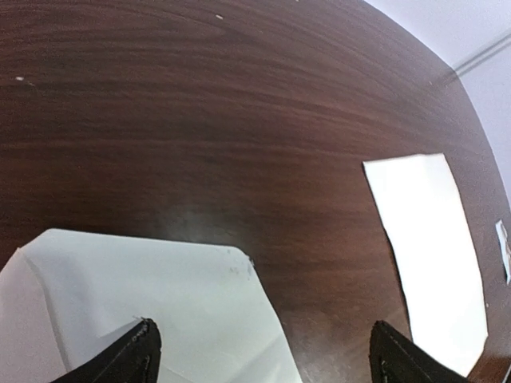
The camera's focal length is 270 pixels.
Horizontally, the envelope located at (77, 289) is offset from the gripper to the left.
